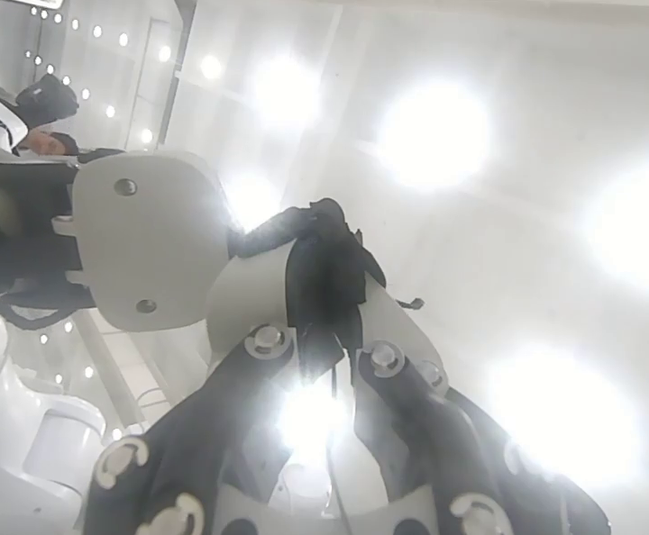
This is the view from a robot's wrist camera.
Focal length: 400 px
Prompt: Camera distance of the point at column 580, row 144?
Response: I'd say 3.781 meters.

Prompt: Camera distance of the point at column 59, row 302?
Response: I'd say 0.133 meters.

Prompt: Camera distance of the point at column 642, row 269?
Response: I'd say 3.764 meters.

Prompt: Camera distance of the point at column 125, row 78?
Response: I'd say 6.337 meters.

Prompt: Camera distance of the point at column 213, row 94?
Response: I'd say 5.845 meters.

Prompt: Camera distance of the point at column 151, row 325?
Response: I'd say 0.135 meters.

